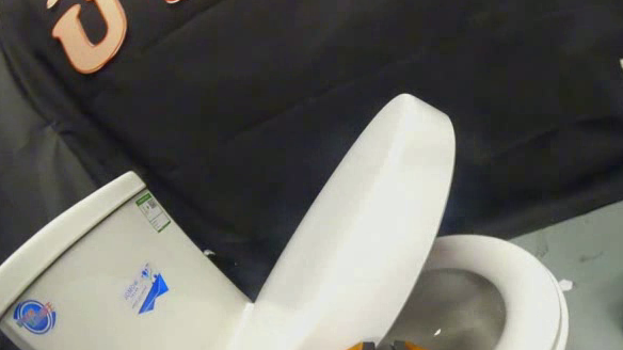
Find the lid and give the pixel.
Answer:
(355, 234)

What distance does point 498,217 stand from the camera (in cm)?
100.1

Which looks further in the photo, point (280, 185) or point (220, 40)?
point (280, 185)

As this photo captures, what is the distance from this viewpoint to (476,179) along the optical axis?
3.184ft

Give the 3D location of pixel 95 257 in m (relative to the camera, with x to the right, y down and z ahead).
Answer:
(-0.332, 0.129, 0.423)

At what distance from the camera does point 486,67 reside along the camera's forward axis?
0.828 metres

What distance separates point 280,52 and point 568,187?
3.436 ft

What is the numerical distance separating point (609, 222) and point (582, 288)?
347mm

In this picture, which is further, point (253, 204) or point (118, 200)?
point (253, 204)

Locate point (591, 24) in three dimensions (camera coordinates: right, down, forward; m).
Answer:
(0.812, -0.571, 0.686)

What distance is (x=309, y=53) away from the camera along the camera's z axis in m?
0.936

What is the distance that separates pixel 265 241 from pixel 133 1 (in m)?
1.109

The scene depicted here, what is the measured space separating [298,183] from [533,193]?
2.577ft

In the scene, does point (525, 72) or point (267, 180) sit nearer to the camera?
point (525, 72)

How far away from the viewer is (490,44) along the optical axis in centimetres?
79.7

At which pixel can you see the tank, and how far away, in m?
[115, 302], 0.409 m

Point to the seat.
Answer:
[538,319]

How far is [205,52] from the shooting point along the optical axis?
96.3cm

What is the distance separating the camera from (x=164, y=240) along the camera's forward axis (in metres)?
0.583

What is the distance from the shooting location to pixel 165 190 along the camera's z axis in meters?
1.216

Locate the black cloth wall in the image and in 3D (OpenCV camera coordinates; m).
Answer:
[521, 20], at (0.555, -0.521, 0.741)

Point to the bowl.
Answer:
(451, 319)
